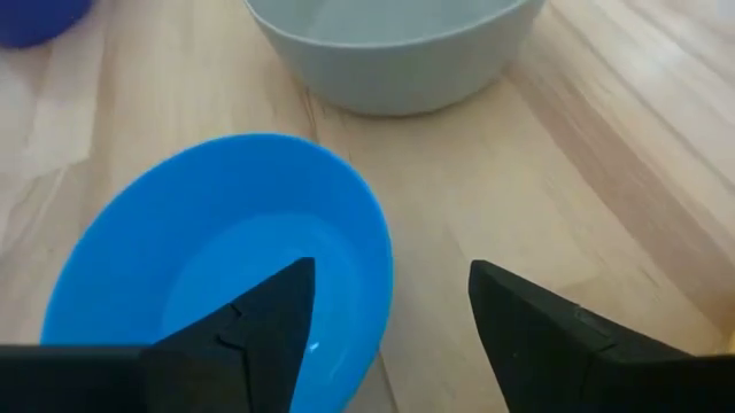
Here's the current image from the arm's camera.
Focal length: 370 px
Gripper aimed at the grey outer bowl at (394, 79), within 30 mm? No
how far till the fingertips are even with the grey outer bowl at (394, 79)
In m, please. Roughly 0.074 m
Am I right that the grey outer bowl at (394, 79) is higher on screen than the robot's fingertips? Yes
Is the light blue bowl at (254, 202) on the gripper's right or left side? Left
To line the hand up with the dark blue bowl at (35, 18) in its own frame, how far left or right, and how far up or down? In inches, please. Left 10.4 in and up 3.6 in
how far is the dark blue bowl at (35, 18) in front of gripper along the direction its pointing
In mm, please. Roughly 221 mm
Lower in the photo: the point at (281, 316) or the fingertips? The point at (281, 316)
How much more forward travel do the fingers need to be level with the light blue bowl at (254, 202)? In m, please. Roughly 0.068 m
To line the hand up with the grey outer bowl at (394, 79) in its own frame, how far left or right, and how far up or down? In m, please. Right 0.002 m and up 0.051 m
